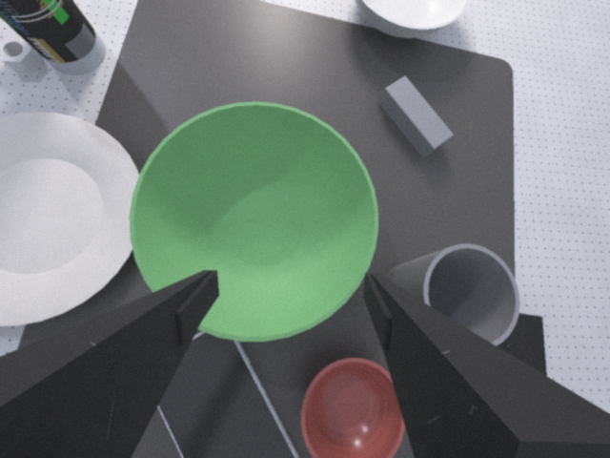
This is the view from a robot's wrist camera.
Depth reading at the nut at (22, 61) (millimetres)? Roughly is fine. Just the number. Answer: 235
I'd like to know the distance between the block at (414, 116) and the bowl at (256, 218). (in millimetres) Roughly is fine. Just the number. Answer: 188
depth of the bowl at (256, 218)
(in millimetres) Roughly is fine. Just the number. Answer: 241
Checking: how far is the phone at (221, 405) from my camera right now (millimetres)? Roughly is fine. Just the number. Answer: 207
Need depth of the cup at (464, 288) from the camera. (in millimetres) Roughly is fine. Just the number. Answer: 207
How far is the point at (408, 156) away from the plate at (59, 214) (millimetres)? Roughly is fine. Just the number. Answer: 335
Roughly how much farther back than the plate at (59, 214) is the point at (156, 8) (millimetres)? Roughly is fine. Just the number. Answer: 51
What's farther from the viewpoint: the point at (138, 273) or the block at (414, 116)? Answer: block at (414, 116)
